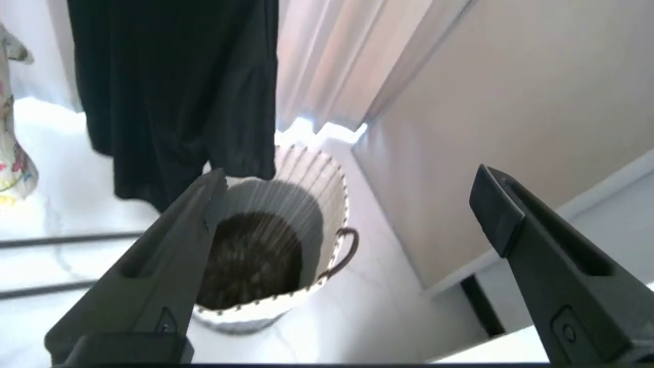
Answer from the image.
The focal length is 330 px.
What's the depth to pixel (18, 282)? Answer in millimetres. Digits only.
825
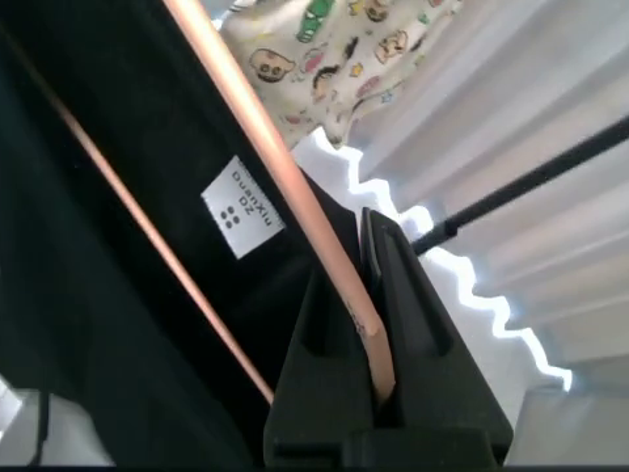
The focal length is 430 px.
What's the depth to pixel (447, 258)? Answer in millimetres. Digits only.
1553
